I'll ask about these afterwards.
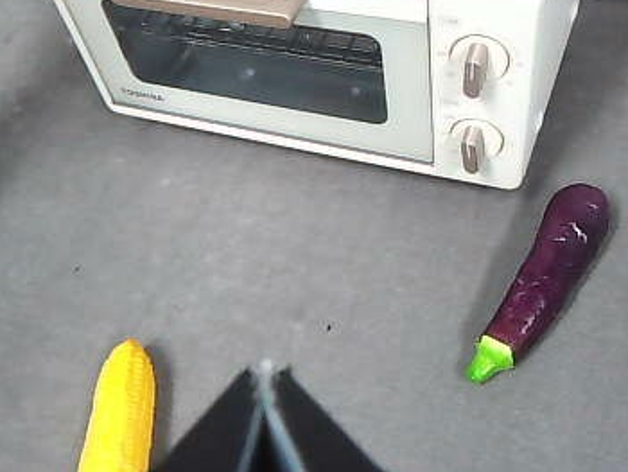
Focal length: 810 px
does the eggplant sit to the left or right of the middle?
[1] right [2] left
[1] right
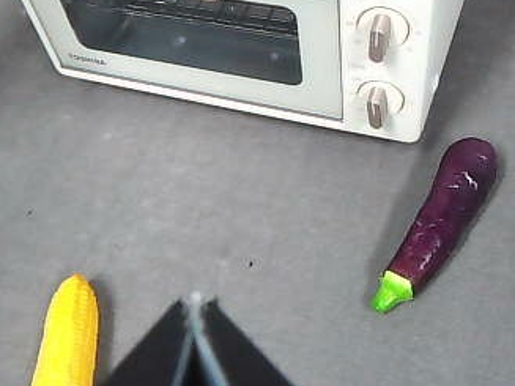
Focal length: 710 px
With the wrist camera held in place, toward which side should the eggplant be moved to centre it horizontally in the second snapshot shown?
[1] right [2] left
[2] left
